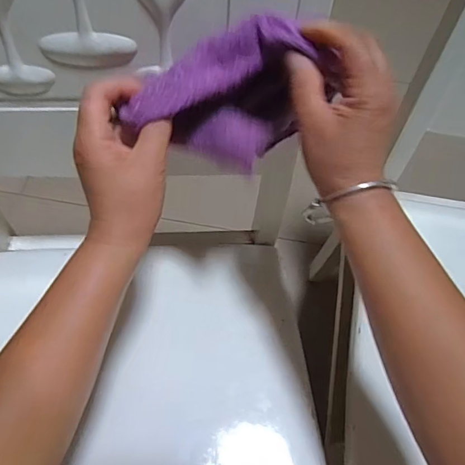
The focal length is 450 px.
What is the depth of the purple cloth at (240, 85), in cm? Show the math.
Edges: (171, 143), (296, 22)
Actual size ≈ 13.3 cm
Size in pixels = √((296 - 171)² + (143 - 22)²) = 174 px
Depth = focal length · actual size / size in pixels = 450 · 13.3 / 174 = 34.4 cm
